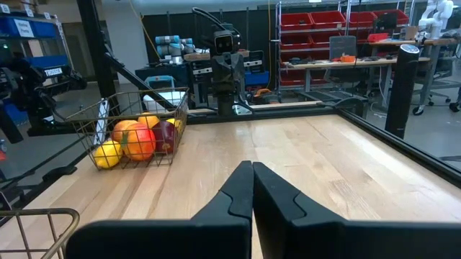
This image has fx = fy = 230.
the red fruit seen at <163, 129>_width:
4.3 centimeters
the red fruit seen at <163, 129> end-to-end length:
7.5 centimeters
